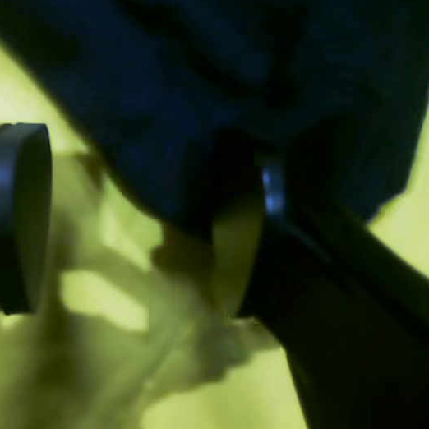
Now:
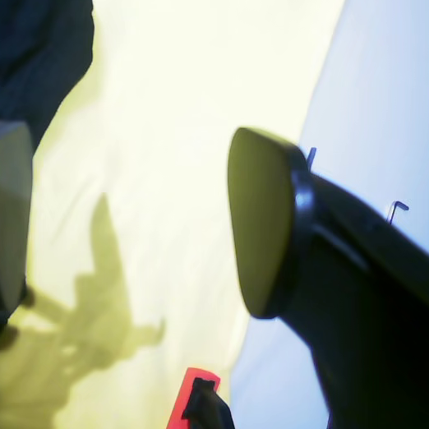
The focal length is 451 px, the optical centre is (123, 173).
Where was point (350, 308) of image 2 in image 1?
on the gripper
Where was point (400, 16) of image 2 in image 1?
out of view
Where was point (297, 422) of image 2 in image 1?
out of view
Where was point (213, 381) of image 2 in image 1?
out of view
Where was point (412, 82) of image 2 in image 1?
out of view
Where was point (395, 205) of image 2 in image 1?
out of view
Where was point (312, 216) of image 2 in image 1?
on the gripper
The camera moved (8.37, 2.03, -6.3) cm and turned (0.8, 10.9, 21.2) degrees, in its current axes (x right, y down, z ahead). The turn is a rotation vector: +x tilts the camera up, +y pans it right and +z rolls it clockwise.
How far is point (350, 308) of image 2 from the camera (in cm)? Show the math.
Same point in image 1: it moves with the camera, so can't triangulate
Depth by eye ≈ 7.2 cm
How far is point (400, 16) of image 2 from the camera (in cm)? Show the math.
Same point in image 1: out of view, so can't triangulate
Depth by eye ≈ 37.6 cm
